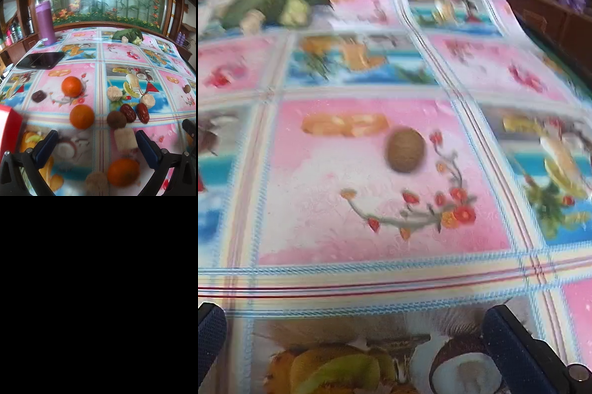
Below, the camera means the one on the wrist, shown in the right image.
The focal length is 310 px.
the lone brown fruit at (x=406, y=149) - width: 25 mm.
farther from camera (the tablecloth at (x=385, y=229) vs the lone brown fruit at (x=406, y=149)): The lone brown fruit.
